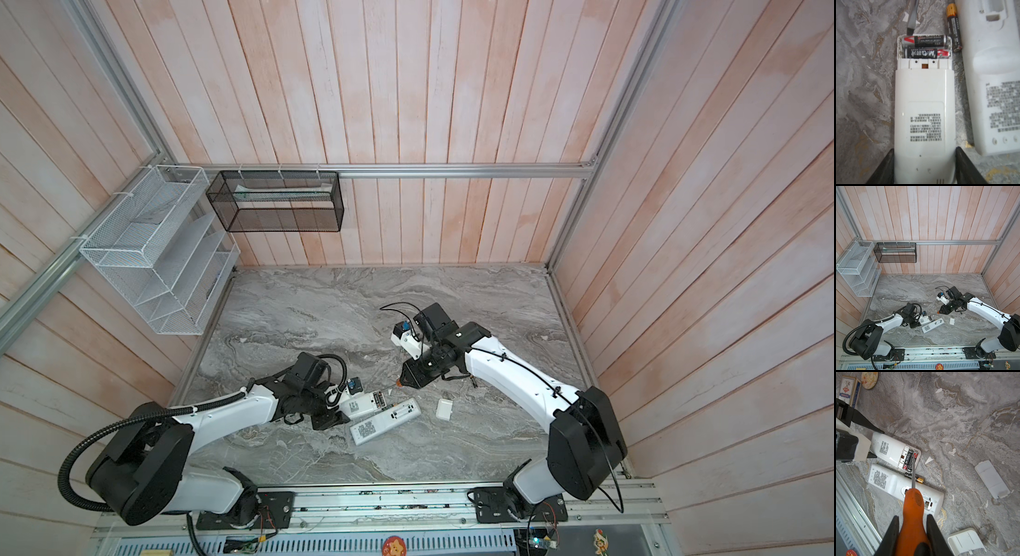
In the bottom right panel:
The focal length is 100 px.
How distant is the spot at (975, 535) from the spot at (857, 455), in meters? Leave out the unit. 0.232
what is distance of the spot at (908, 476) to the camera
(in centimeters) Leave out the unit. 22.9
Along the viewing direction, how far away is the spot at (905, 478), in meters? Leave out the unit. 0.217
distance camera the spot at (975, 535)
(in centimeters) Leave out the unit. 20.1
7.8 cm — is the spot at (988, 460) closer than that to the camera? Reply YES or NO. NO.
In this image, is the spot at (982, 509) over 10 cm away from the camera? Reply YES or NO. YES.
